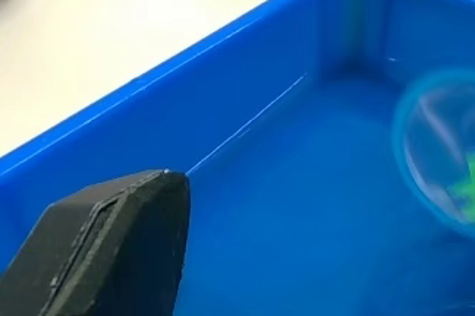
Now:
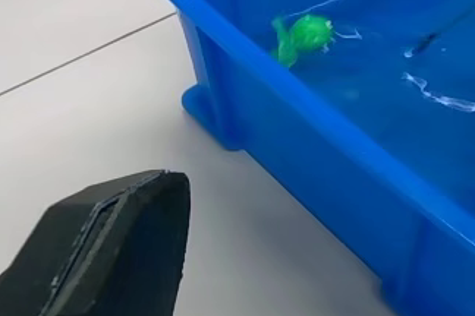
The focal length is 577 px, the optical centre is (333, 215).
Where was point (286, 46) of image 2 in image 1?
hidden
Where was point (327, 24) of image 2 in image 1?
hidden
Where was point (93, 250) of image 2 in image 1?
on the gripper
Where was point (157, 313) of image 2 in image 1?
on the gripper
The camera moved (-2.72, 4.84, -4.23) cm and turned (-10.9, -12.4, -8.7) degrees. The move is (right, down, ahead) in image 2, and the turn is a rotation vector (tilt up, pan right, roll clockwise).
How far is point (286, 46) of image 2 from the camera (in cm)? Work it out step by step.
Match in image 1: hidden, so can't triangulate
Estimated depth: about 28.0 cm
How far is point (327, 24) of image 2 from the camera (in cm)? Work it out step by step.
Match in image 1: hidden, so can't triangulate
Estimated depth: about 28.3 cm
